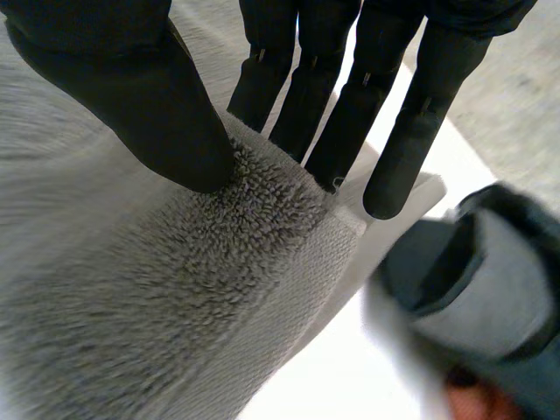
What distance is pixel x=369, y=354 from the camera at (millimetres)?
I'd say 194 mm.
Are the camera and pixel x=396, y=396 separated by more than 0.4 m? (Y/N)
N
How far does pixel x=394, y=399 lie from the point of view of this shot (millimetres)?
Roughly 191 mm.
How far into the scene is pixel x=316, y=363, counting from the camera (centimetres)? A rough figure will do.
I'd say 17 cm.
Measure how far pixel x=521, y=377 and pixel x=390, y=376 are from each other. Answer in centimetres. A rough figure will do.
Roughly 7 cm.
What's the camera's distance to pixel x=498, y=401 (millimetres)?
About 198 mm from the camera.
